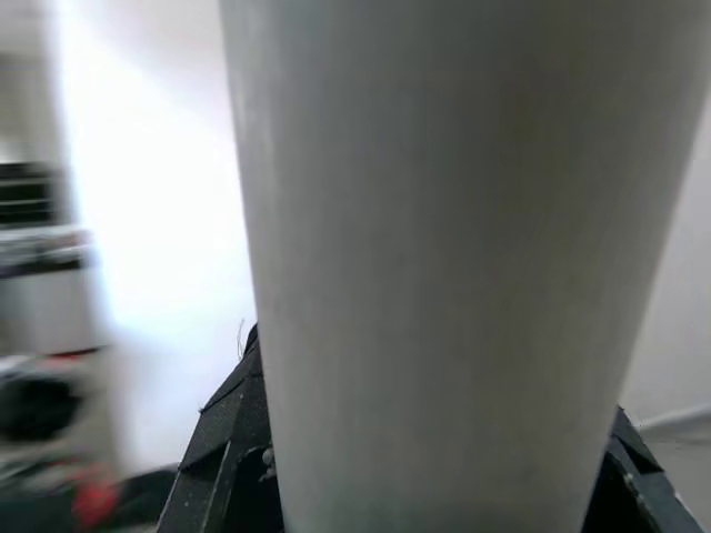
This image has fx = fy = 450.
Depth estimate for point (430, 436), please. Answer in metres. Answer: ~0.055 m.
Tell me the distance from the camera to point (251, 476). Answer in metres. Answer: ~0.061 m.
what's the real distance point (251, 476) to point (430, 436)
Answer in metres. Answer: ~0.025 m.
Now find how far point (258, 112) is from point (436, 297). Answer in metres. Answer: ~0.029 m.
Estimate the distance that separates point (440, 208) and point (548, 391). Answer in metres. Answer: ~0.027 m.
